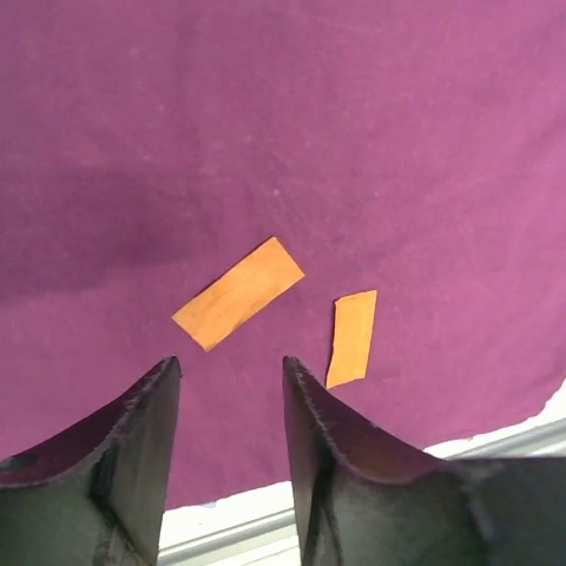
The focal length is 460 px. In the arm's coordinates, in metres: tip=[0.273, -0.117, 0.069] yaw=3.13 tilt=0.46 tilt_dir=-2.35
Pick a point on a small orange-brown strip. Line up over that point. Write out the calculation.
Small orange-brown strip: pixel (269, 270)
Going straight down, the gripper lands at: (194, 283)
Error right in the picture ≈ 0.034 m
Error up in the picture ≈ 0.000 m
Picture right, in the arm's axes = (cos(yaw), sin(yaw)) = (cos(3.13), sin(3.13)) = (-1.000, 0.012)
Picture up, in the arm's axes = (-sin(yaw), cos(yaw)) = (-0.012, -1.000)
Move = error right * picture right + error up * picture up = 0.034 * (-1.000, 0.012) + 0.000 * (-0.012, -1.000) = (-0.034, 0.000) m
Target = tip + move = (0.273, -0.117) + (-0.034, 0.000) = (0.239, -0.117) m
Length of the move = sqrt((-0.034)^2 + 0.000^2) = 0.034 m
Lined up before the move (within 0.02 m)? 0.034 >= 0.02, so no
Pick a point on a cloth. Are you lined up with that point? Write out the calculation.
Cloth: pixel (83, 158)
Going straight down, the gripper lands at: (194, 283)
Error right in the picture ≈ -0.036 m
Error up in the picture ≈ 0.056 m
Picture right, in the arm's axes = (cos(yaw), sin(yaw)) = (cos(3.13), sin(3.13)) = (-1.000, 0.012)
Picture up, in the arm's axes = (-sin(yaw), cos(yaw)) = (-0.012, -1.000)
Move = error right * picture right + error up * picture up = -0.036 * (-1.000, 0.012) + 0.056 * (-0.012, -1.000) = (0.035, -0.056) m
Target = tip + move = (0.273, -0.117) + (0.035, -0.056) = (0.308, -0.173) m
Length of the move = sqrt(0.035^2 + (-0.056)^2) = 0.066 m
Lined up (within 0.02 m)? 0.066 >= 0.02, so no
